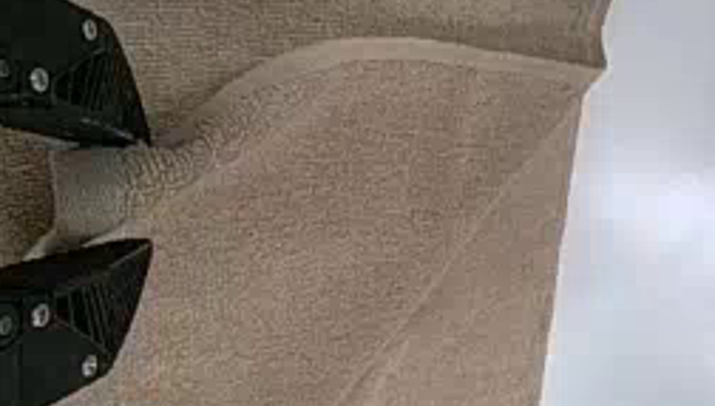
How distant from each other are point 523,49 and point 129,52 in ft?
0.65

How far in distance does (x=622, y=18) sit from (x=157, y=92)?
283 millimetres

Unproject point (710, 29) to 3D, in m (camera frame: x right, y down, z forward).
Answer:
(0.247, -0.121, 0.425)

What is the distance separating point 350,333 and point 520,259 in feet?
0.42

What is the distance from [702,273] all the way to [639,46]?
264 mm

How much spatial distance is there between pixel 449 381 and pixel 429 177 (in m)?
0.14

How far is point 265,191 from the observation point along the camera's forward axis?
0.26 meters

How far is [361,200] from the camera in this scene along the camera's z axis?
292 mm

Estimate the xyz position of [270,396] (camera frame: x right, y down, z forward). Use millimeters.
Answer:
(-41, 92, 296)

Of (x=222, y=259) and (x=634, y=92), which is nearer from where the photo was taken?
(x=222, y=259)

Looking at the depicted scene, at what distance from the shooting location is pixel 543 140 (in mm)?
349

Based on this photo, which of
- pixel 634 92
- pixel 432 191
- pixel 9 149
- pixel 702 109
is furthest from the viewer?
pixel 702 109

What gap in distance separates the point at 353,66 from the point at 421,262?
11.4cm

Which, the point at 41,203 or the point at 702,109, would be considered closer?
the point at 41,203

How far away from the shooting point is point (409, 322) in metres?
0.34

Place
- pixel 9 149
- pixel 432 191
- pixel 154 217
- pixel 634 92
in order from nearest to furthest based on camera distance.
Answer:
pixel 9 149 → pixel 154 217 → pixel 432 191 → pixel 634 92

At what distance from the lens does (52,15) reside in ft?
0.51

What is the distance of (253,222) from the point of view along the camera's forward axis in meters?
0.27

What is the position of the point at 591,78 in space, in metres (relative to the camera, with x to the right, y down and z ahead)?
(0.129, -0.069, 0.337)

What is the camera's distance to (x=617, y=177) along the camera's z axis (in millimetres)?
419

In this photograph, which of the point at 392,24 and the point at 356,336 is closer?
the point at 392,24

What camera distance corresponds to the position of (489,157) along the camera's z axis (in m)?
0.33

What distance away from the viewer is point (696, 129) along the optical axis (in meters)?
0.46
